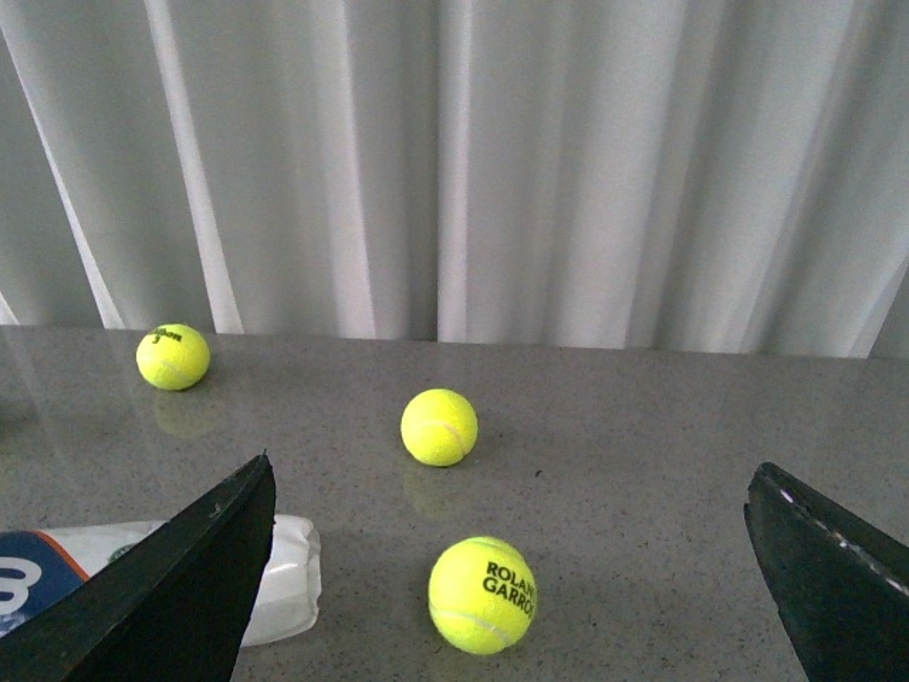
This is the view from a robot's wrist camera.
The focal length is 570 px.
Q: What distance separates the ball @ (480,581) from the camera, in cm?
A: It's about 34 centimeters away.
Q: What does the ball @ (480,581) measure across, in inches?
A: It measures about 3 inches.
